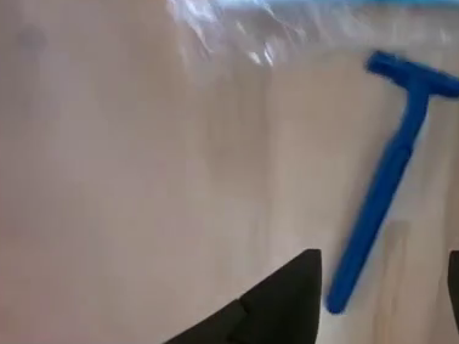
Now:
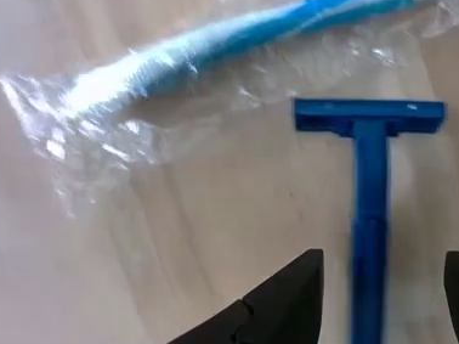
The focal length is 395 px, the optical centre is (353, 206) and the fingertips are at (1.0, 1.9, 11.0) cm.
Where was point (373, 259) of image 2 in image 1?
[394, 175]
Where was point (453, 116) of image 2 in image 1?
out of view
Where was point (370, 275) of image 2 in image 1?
[388, 185]
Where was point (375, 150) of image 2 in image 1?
[420, 102]
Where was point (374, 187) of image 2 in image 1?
[411, 127]
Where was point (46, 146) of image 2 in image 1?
[186, 24]
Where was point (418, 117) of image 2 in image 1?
[450, 87]
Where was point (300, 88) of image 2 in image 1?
[380, 42]
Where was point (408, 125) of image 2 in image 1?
[441, 90]
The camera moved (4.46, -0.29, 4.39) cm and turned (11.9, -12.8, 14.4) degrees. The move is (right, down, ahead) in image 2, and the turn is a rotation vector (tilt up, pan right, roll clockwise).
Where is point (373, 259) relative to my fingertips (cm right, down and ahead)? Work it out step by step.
In image 1: (394, 175)
Lens distortion: small
With the camera's turn undone = (394, 175) rotated by (-11.9, 12.8, -14.4) degrees = (487, 236)
Shift in x = 487 - 373 = 114 px
Pixels from centre = 487 - 353 = 134 px
Depth = (focal length * move right - pixels from centre * move ahead) / shift = (395 * 4.46 - 134 * 4.39) / 114 = (1761.7 - 588.26) / 114 = 1173.44 / 114 = 10.3 cm
Right of the camera = (x - centre x) * depth / focal length = (373 - 353) * 10.3 / 395 = 0.5 cm
Down from the camera = (y - centre y) * depth / focal length = (259 - 206) * 10.3 / 395 = 1.4 cm
Offset = (right, down, depth) - fingertips = (0.5, 1.4, 10.3) - (1.0, 1.9, 11.0) = (-0.5, -0.5, -0.7) cm
Would the fingertips close on that exact spot? yes
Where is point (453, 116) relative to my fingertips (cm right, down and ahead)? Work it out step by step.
In image 1: out of view, so can't triangulate
Estimated depth ≈ 10.9 cm
Right of the camera = (x - centre x) * depth / focal length = (453 - 353) * 10.9 / 395 = 2.8 cm
Down from the camera = (y - centre y) * depth / focal length = (116 - 206) * 10.9 / 395 = -2.5 cm
Offset = (right, down, depth) - fingertips = (2.8, -2.5, 10.9) - (1.0, 1.9, 11.0) = (1.8, -4.4, -0.1) cm
Would the fingertips close on that exact spot? no
